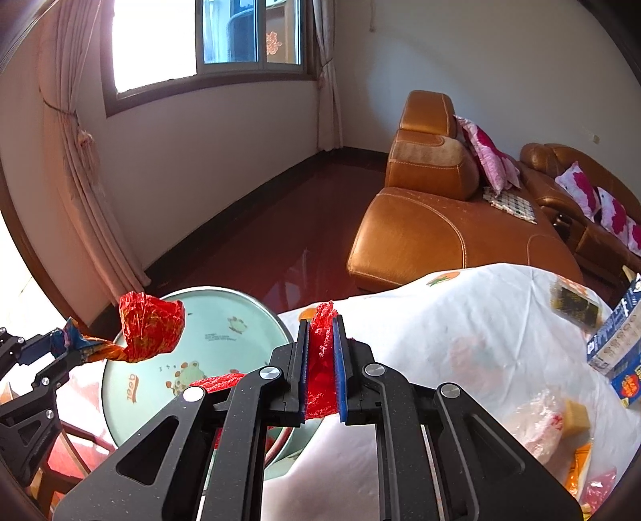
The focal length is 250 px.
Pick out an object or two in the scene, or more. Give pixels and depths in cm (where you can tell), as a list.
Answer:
- white printed cloth (460,320): 21.4 cm
- yellow block (576,417)
- red foam net (321,360)
- plastic bag (536,424)
- orange leather sofa (433,224): 77.4 cm
- bin (224,320): 29.3 cm

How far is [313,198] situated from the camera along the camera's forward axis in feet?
5.950

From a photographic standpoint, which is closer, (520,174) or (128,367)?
(128,367)

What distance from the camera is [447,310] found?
0.737ft

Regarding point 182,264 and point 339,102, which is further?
point 339,102

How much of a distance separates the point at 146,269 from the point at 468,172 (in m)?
1.615

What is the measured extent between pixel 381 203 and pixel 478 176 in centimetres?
65.1

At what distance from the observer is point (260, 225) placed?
153.3cm

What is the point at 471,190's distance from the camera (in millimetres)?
965

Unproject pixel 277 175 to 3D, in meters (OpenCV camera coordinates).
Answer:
(-0.311, -0.688, 1.853)

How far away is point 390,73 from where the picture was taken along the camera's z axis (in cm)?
177.7

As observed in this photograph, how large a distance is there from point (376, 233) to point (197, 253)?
101.5cm

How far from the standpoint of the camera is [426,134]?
97.8 cm

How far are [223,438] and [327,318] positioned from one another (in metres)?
0.080

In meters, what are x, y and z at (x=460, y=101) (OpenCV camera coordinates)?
(1.353, -1.517, 1.671)

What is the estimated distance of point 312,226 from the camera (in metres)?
1.520

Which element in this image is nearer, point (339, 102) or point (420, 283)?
point (420, 283)

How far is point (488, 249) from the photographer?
0.676 m
